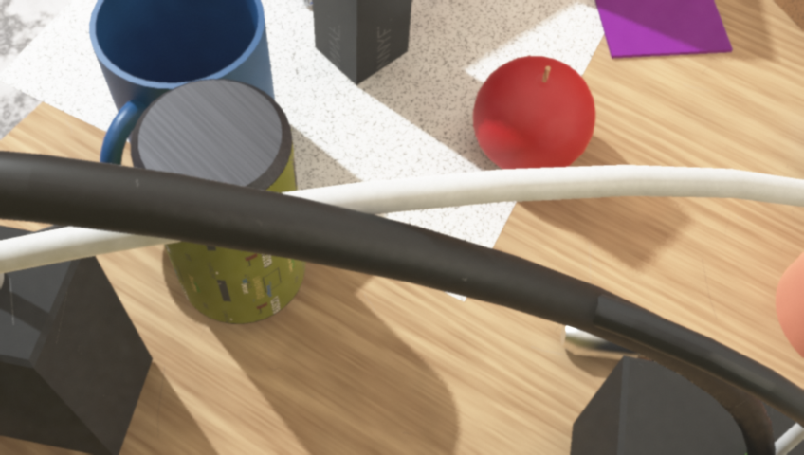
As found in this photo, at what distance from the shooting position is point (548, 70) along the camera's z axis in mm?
444

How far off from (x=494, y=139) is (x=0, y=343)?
0.862 ft

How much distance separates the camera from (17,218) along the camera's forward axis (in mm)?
114

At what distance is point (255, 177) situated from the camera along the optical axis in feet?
1.130

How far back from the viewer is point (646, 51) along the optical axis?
0.545m

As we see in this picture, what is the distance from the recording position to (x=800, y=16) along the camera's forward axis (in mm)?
560

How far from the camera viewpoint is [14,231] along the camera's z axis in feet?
1.060

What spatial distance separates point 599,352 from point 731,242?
0.113 metres

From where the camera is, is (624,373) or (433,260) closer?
(433,260)

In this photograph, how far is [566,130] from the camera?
451 millimetres

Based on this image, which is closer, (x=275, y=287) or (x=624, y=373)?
(x=624, y=373)

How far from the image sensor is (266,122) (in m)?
0.358

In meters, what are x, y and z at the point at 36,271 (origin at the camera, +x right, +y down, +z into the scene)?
(-0.133, 0.016, 0.315)

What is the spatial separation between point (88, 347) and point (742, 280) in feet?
1.102

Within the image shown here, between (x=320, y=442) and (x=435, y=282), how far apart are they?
0.298 meters

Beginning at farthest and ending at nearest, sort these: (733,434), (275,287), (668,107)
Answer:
(668,107), (275,287), (733,434)

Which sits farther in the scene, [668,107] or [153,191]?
[668,107]

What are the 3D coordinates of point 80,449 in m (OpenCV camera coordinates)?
(-0.150, 0.103, 0.402)

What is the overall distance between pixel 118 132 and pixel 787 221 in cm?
36.4

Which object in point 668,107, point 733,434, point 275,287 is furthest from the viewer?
point 668,107

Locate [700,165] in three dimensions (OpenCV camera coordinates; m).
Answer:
(0.175, -0.036, 0.507)

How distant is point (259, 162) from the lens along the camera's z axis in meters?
0.348

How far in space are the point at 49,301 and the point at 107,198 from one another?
8.55 inches
